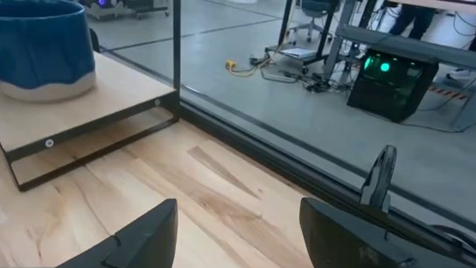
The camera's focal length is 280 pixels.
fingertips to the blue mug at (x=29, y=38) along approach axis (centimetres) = 19.7
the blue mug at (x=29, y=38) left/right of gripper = left
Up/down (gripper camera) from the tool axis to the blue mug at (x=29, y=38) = up
